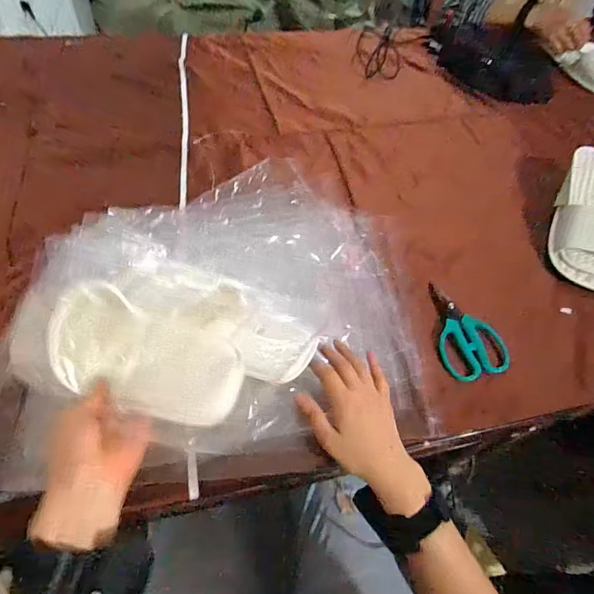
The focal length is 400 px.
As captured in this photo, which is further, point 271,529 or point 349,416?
point 271,529

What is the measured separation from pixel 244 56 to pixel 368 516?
92.5cm

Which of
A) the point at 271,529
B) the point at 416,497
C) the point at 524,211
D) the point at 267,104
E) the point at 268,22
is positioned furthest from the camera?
the point at 268,22

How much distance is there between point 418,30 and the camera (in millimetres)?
987

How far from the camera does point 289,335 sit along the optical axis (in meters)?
0.474

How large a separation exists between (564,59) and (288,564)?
3.863 feet

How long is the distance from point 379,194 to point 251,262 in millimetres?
272

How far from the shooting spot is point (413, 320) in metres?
0.526

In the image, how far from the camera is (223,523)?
1.904 ft

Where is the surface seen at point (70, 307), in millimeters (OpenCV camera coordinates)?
(-211, 10, 383)

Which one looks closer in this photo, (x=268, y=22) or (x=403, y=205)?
(x=403, y=205)

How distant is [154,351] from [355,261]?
0.941ft

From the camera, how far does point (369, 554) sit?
55.8 centimetres

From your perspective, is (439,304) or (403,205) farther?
(403,205)

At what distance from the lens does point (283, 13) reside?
61.44 inches

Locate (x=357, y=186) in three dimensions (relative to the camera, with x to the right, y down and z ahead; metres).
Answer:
(0.107, -0.191, 0.707)

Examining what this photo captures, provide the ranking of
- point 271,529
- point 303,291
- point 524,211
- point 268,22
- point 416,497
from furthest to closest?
point 268,22 > point 524,211 > point 271,529 > point 303,291 > point 416,497

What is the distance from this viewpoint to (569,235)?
592mm

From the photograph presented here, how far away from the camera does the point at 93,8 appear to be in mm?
2182

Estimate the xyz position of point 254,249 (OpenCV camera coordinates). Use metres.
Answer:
(-0.059, -0.065, 0.571)

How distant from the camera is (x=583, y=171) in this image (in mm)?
628

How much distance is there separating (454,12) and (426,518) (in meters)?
1.130

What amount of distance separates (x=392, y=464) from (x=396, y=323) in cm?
19.8
